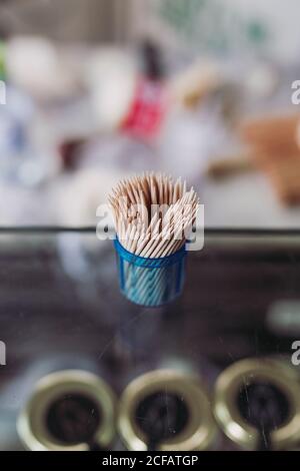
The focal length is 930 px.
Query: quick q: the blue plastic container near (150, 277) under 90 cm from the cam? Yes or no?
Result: Yes.
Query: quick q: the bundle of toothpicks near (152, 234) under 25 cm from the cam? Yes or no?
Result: No.
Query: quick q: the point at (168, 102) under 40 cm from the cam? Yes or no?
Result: No.
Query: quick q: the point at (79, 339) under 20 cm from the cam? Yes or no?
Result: No.
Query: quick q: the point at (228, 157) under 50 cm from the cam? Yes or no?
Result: No.
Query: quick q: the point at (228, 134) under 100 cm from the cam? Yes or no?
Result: Yes.
